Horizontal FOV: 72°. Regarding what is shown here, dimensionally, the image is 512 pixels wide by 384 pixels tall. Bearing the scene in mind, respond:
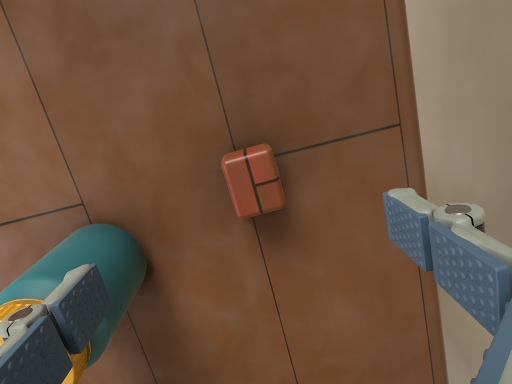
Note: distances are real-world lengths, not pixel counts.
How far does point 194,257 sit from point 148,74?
162mm

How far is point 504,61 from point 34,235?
1.913 ft

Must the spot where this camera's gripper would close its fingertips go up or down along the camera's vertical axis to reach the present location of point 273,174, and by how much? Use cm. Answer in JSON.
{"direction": "up", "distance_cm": 4.1}

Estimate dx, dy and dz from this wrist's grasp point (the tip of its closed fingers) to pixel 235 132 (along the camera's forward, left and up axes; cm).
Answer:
(12.3, 1.1, 7.8)

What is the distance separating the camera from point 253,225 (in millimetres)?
314

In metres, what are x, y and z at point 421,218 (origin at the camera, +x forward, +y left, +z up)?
(0.130, -0.061, -0.010)

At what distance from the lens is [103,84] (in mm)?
278

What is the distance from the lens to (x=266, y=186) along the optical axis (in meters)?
0.263

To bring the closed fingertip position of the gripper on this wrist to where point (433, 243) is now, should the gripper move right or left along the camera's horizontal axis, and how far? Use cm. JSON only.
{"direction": "right", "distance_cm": 6.9}

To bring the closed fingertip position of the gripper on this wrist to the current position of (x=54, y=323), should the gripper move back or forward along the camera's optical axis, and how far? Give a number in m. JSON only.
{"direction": "back", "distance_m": 0.030}

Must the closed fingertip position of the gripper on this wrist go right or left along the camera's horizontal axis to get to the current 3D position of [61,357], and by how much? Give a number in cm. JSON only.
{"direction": "left", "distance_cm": 6.6}

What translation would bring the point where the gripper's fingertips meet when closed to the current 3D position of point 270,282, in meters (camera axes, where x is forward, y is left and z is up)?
(0.163, -0.020, -0.058)

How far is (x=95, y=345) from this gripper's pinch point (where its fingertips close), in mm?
131

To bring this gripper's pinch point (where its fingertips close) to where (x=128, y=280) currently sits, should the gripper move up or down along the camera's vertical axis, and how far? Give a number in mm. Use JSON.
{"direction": "down", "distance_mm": 40}

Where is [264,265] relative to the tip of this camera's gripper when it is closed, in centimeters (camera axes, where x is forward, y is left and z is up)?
(15.8, -1.4, -4.0)

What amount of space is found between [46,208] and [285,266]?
0.218m

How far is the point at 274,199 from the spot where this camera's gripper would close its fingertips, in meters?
0.103

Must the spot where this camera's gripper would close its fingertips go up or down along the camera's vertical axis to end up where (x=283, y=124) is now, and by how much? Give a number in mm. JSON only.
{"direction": "up", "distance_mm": 84}

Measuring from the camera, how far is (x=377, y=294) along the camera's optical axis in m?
0.338

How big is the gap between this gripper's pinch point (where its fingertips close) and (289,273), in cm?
17.2
